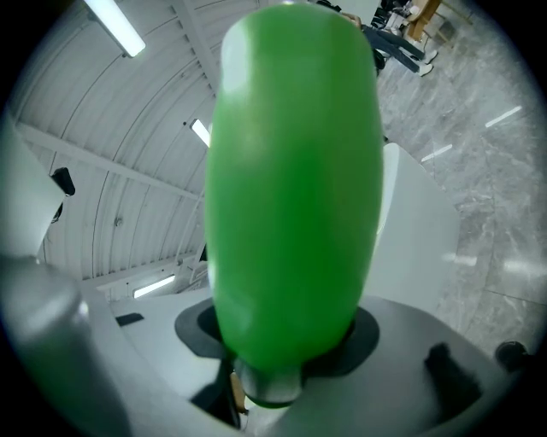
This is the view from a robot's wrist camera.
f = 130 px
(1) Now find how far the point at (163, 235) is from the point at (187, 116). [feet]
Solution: about 7.8 feet
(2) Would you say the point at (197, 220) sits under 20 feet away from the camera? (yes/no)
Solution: yes
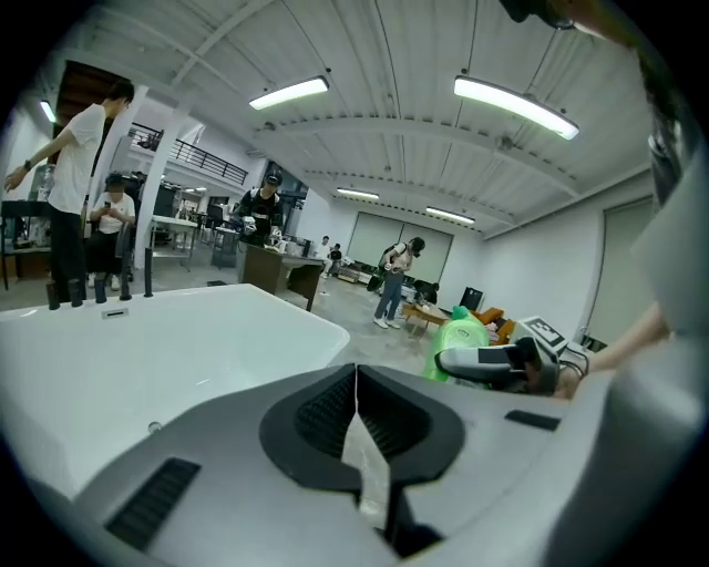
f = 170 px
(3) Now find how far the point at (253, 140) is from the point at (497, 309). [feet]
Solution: about 20.8 feet
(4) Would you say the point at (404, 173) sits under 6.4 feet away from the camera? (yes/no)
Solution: no
